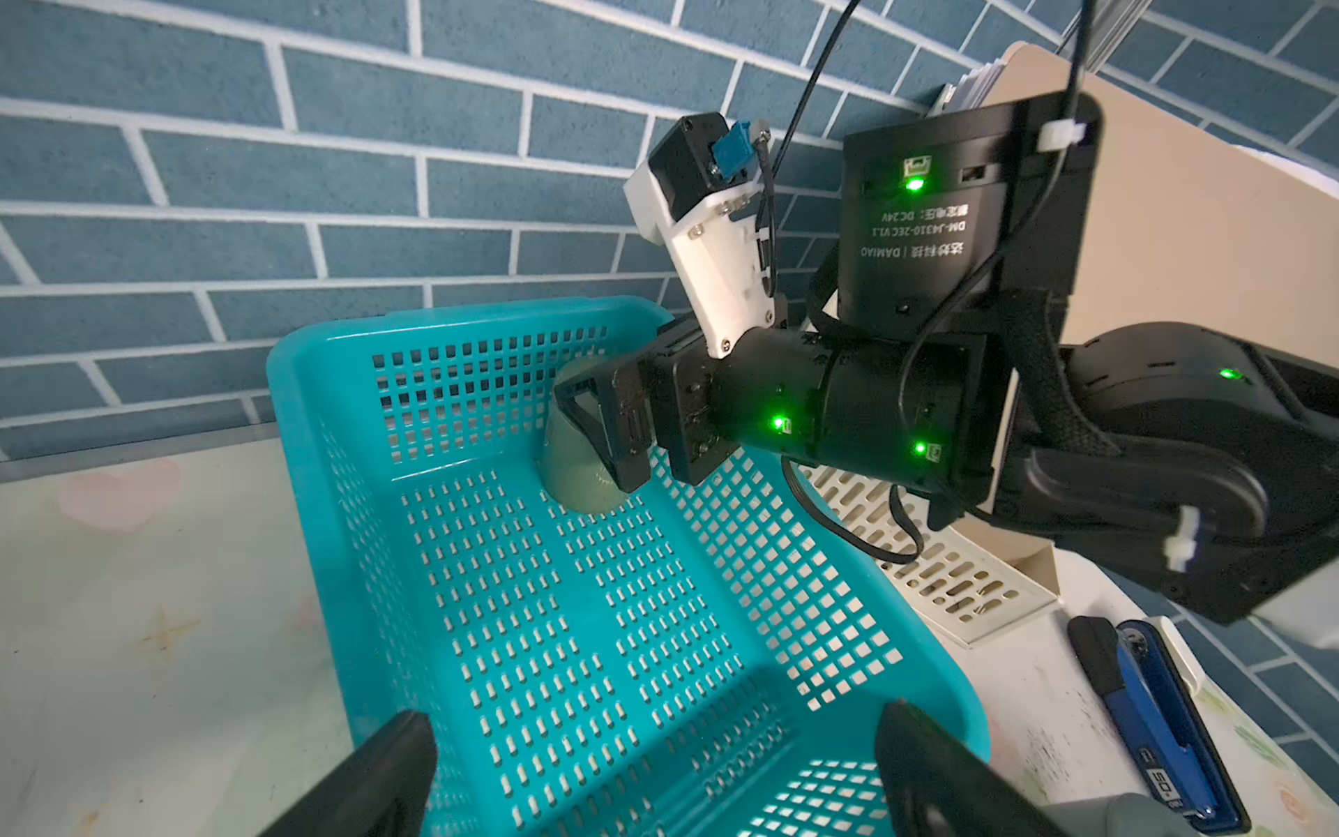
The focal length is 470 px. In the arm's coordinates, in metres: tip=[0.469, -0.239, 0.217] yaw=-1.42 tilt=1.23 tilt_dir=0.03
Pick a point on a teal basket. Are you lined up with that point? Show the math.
Teal basket: at (653, 664)
Where the gripper would land if lowered vertically: (531, 831)
Offset right in the image ≈ 0.065 m
Offset up in the image ≈ 0.084 m
Image right, in the arm's axes = (cos(yaw), sin(yaw)) = (cos(-1.42), sin(-1.42)) = (0.150, -0.989)
Image up, in the arm's axes = (-sin(yaw), cos(yaw)) = (0.989, 0.150)
Move = offset right * image right + offset up * image up = 0.065 * (0.150, -0.989) + 0.084 * (0.989, 0.150) = (0.093, -0.052) m
Goal = tip + move = (0.469, -0.239) + (0.093, -0.052) = (0.562, -0.291) m
Distance to move = sqrt(0.093^2 + (-0.052)^2) = 0.107 m
Lined up (within 0.02 m)? 0.107 >= 0.02, so no
